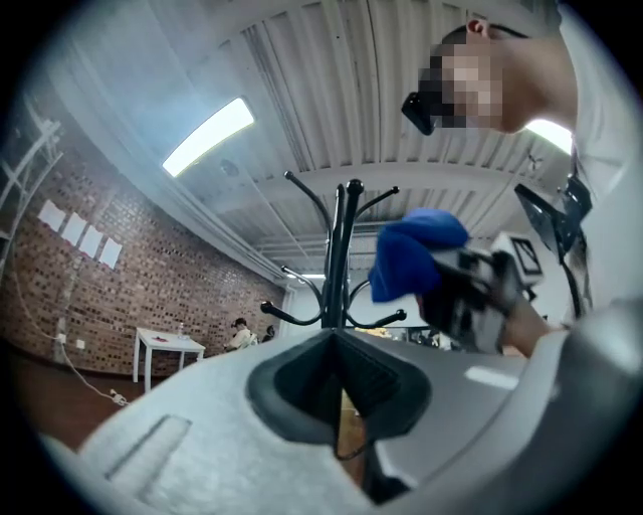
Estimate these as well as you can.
Query: Depth comparison between the surface at (262,168) and the surface at (415,252): which is farther?
Result: surface at (262,168)
Query: Depth comparison between the surface at (354,248) and the surface at (439,197): which is farther?
Result: surface at (354,248)
Query: Depth comparison between the surface at (242,218) and the surface at (414,335): which is farther?
Result: surface at (414,335)
